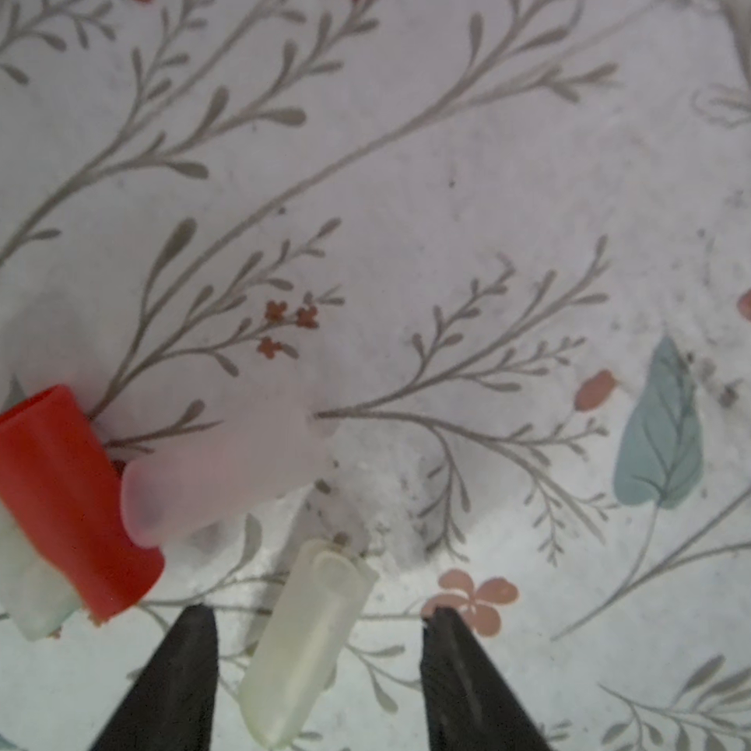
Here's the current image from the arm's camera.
As far as I can tell, the red cap at (x=38, y=454) is 86 mm from the camera.
The width of the translucent white pen cap at (x=328, y=584) is 17 mm.
